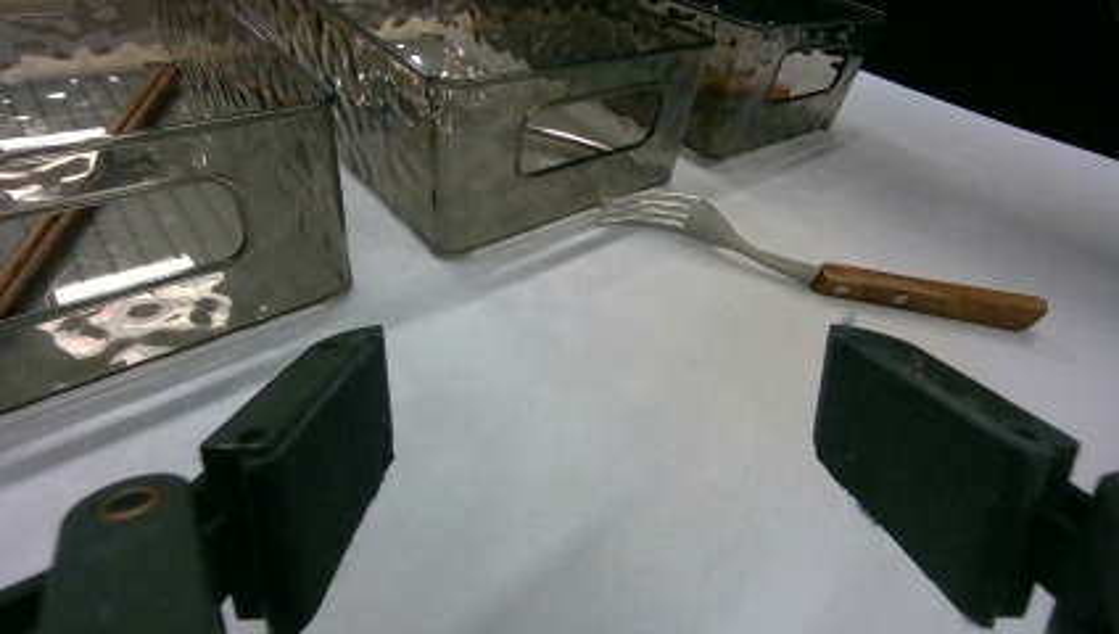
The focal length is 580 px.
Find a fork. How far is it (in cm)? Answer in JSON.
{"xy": [669, 210], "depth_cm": 30.1}
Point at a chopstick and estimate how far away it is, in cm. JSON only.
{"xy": [51, 231], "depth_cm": 21.6}
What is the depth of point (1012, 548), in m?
0.064
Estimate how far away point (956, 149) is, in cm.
42.3
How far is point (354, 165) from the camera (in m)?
0.281
